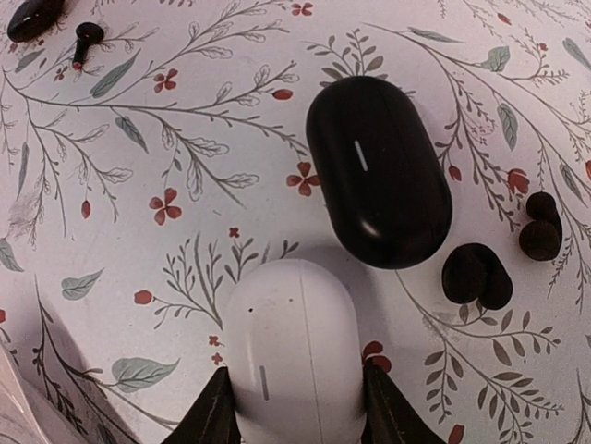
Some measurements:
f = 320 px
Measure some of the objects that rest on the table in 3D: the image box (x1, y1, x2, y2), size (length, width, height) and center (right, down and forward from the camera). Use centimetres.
- black oval object: [307, 77, 452, 269], [6.2, 3.7, 2.3], [2.6, -1.6, 9.9] cm

